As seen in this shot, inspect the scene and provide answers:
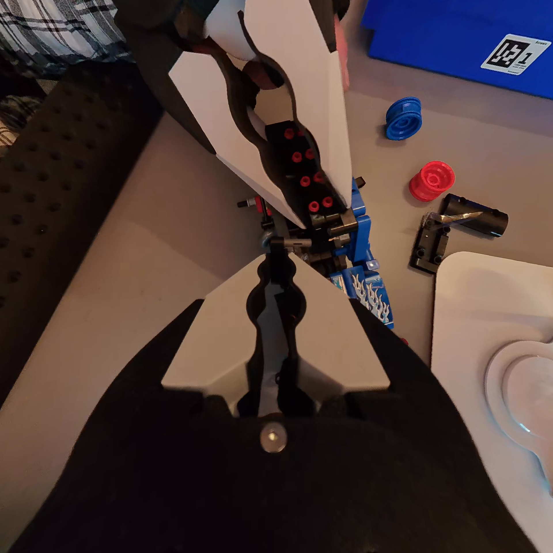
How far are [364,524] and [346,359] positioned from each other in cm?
3.6

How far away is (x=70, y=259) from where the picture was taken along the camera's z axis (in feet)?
0.666

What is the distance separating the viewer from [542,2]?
188mm

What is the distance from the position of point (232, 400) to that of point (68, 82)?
1.074 ft

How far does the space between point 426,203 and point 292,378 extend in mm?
211

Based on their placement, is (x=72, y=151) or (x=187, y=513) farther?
(x=72, y=151)

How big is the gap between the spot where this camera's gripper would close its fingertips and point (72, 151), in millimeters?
216

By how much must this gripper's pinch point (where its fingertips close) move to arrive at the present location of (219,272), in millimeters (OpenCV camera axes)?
(-52, 11, 60)

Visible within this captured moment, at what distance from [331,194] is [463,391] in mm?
199

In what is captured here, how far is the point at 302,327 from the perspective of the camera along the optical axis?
82 millimetres

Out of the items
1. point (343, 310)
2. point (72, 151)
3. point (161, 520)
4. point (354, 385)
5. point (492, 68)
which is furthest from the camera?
point (492, 68)

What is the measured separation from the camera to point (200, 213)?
22.3 centimetres

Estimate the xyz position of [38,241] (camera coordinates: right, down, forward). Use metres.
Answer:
(-0.197, -0.029, 0.192)

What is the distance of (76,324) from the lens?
200 mm

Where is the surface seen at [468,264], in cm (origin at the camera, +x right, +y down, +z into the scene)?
(17.8, -1.1, 21.5)

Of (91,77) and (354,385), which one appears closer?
(354,385)

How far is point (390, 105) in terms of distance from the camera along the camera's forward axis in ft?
0.826

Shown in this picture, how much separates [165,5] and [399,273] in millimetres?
229

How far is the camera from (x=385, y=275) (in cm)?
21.5

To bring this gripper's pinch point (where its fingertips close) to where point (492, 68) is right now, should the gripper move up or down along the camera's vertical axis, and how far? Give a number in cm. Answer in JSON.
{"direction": "up", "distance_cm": 20.2}

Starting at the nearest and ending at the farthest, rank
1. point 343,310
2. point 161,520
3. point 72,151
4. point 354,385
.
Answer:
1. point 161,520
2. point 354,385
3. point 343,310
4. point 72,151

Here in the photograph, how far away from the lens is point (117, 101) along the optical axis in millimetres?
220

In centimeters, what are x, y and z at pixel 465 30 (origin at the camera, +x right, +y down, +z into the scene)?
(17.8, -23.2, 21.9)

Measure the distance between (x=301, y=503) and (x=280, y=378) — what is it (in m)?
0.160

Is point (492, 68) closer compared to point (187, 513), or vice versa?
point (187, 513)

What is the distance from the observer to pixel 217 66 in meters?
0.106

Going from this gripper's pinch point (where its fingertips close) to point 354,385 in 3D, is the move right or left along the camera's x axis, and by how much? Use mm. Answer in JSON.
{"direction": "right", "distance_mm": 21}
